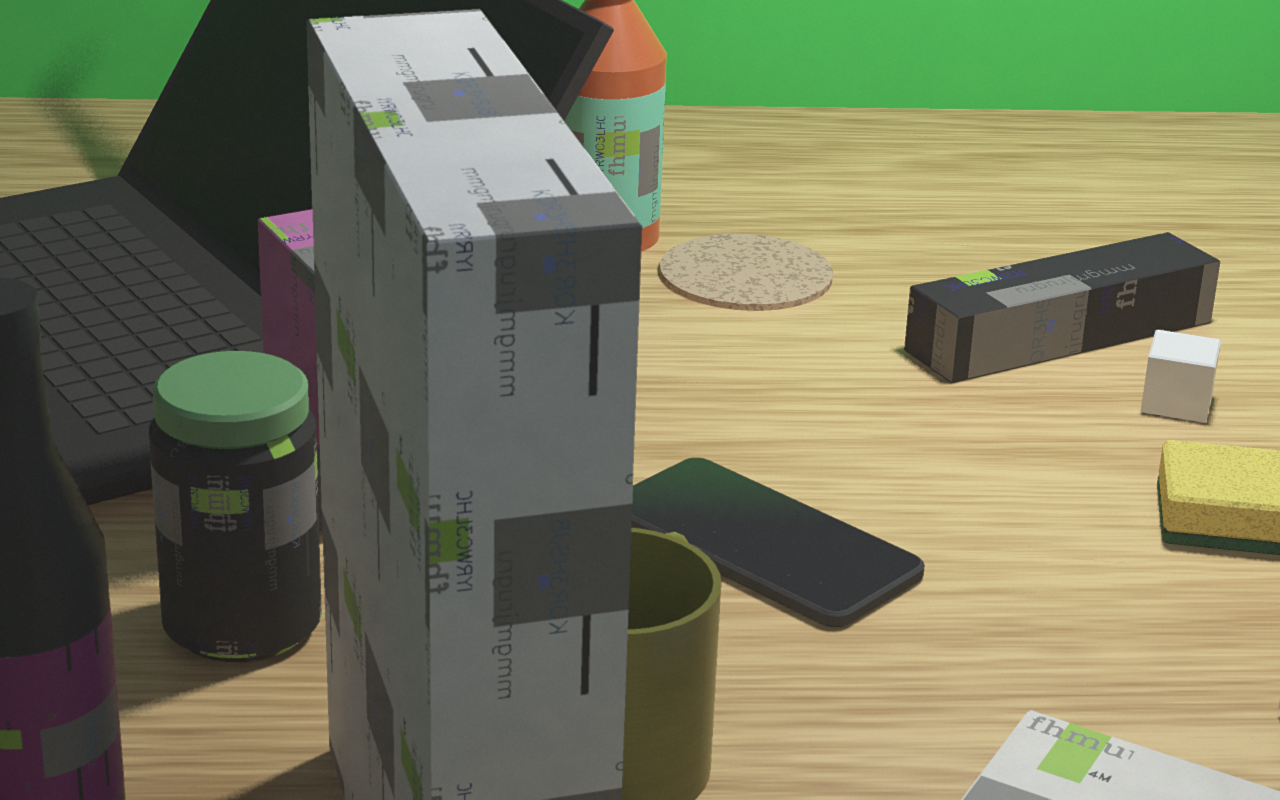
[request] Would you say pixel [829, 516] lies more than 200 cm from where the camera is? True or false?
[reply] False
[request] From the camera, how far is the coaster @ [746, 272] in centimetres?
[reply] 135
[request] Please give distance of the coaster @ [746, 272] from the box @ [1059, 306]. Report lengths in centimetres.
[reply] 19
[request] Please tell me the depth of pixel [884, 129] as seen from the camera. Report lengths in centimetres.
[reply] 158
[request] At what distance from the camera does pixel [666, 679] appear in centimetres?
[reply] 88
[request] How far back from the lens is pixel [111, 551] in centimetres?
[reply] 106
[request] please estimate depth for the jar @ [236, 505]
Report lengths in centimetres.
[reply] 95
[request] is pixel [6, 40] closer than 68 cm to the camera
True or false?
[reply] False
